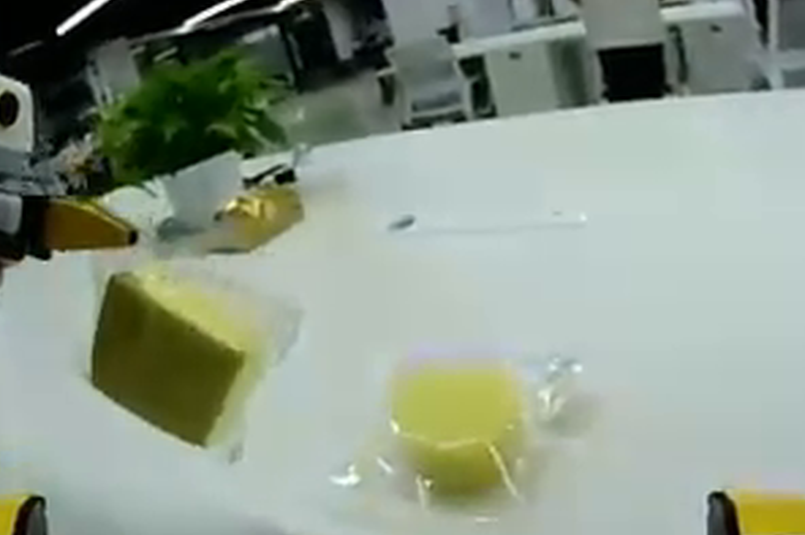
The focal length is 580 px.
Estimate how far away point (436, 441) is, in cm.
30.5
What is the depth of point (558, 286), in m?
0.496
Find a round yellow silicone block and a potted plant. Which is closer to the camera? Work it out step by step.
Round yellow silicone block: at (458, 411), depth: about 32.0 cm
Potted plant: at (186, 131), depth: about 93.3 cm
Depths: 32.0 < 93.3
Closer: round yellow silicone block
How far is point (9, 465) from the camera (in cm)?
45.5
